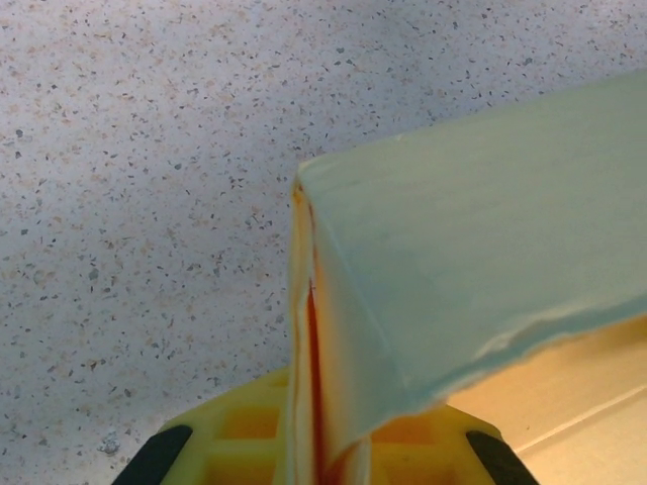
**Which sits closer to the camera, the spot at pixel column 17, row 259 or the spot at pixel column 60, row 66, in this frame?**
spot at pixel column 17, row 259

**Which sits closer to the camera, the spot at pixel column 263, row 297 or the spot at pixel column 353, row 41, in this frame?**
spot at pixel column 263, row 297

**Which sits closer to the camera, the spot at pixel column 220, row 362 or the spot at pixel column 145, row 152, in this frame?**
spot at pixel column 220, row 362

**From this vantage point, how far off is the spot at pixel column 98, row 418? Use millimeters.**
159

